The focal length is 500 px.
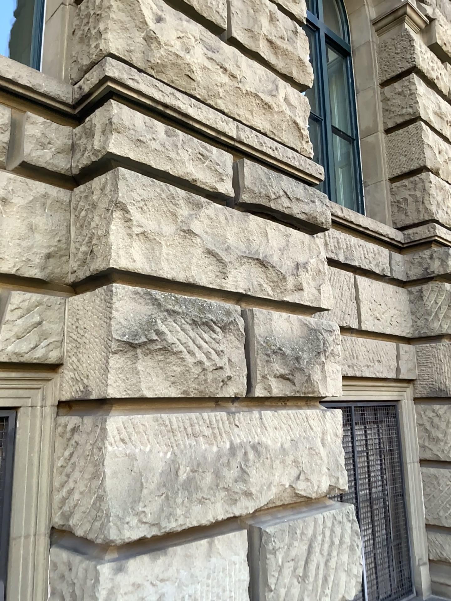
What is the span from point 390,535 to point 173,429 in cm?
284

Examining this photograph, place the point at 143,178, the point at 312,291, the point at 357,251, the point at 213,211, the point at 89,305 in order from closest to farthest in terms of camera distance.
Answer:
the point at 89,305 → the point at 143,178 → the point at 213,211 → the point at 312,291 → the point at 357,251

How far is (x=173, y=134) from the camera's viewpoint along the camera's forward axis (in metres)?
2.38

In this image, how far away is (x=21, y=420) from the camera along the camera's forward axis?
207 cm

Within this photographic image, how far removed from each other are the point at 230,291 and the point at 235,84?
4.04ft

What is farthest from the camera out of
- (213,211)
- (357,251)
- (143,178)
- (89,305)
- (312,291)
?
(357,251)

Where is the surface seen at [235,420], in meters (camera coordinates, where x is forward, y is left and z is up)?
(2.30, -0.05, -0.58)

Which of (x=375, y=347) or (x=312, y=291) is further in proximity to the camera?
(x=375, y=347)

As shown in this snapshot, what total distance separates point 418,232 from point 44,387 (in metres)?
3.53

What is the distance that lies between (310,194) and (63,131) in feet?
4.85

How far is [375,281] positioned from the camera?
13.5 feet

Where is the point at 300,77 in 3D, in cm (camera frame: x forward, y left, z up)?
(330, -50, 143)

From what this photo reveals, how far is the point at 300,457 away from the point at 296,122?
2.03 metres

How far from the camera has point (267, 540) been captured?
2223 millimetres

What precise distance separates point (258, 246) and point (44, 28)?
164 centimetres

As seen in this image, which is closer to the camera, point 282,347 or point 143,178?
point 143,178

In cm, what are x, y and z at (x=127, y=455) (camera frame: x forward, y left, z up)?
(187, 36, -60)

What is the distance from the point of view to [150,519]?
72.2 inches

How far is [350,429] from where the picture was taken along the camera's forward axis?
3223 mm

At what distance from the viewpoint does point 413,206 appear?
4535mm

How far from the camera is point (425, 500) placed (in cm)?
409

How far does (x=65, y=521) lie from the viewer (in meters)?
1.91

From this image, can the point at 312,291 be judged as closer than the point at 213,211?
No
